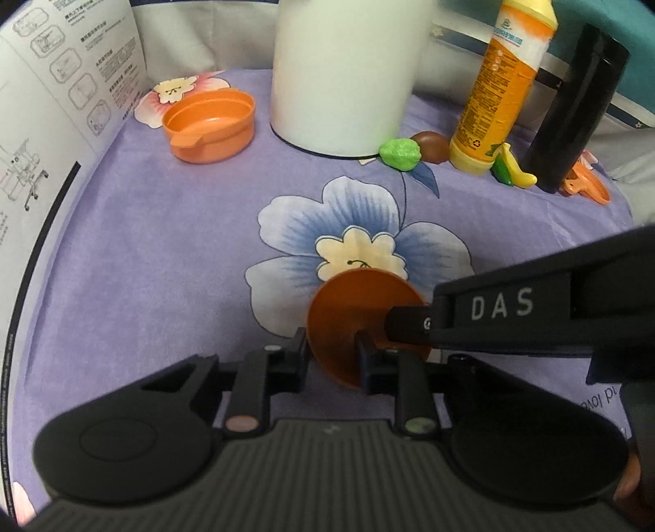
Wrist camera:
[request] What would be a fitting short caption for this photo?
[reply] Gripper at work on floral cloth
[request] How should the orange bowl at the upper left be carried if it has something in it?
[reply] Keep it upright and level
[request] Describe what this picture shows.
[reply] A black gripper holds a brownish-orange round item over a purple floral cloth, with a white cylinder, an orange bowl, bottles and small toy-like food pieces behind it.
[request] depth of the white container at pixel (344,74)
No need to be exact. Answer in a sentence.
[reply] It's roughly 9 in from the lens.
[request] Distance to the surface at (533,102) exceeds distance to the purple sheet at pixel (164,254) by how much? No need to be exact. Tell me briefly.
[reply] Roughly 5 in.
